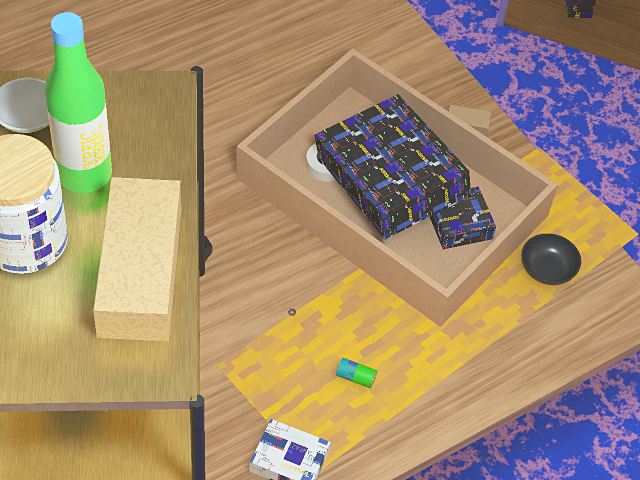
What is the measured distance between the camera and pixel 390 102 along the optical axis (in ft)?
6.895

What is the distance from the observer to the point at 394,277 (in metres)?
1.985

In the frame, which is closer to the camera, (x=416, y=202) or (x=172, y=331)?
(x=172, y=331)

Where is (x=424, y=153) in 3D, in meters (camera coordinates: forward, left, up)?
(2.024, -0.147, 0.122)

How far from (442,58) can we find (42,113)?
2.766 ft

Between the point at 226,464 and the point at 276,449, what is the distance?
0.228 ft

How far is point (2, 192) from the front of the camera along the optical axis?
4.575ft

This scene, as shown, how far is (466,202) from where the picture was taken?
6.785 ft

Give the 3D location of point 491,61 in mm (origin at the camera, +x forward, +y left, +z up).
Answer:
(3484, -415, 432)

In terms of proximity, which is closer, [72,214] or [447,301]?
[72,214]

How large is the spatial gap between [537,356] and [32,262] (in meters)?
0.780

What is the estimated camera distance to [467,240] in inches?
80.91

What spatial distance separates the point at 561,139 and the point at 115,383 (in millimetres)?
2106

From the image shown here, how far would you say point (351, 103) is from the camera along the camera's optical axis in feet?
7.238

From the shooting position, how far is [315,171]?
6.908ft

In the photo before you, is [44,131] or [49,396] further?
[44,131]

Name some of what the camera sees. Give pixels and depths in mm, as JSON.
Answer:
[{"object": "box", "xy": [289, 454], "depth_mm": 1828}, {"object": "bowl", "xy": [23, 105], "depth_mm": 1622}]

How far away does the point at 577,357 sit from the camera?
1970 millimetres
